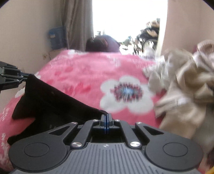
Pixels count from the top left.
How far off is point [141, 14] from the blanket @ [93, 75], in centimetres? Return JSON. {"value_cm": 218.6}
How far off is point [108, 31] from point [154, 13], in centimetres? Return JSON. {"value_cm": 117.8}
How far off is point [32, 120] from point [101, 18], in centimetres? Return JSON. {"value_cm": 242.6}
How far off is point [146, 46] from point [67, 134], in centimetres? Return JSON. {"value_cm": 215.5}
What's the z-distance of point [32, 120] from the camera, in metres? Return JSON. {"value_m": 0.263}
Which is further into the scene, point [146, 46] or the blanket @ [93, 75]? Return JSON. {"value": "point [146, 46]"}
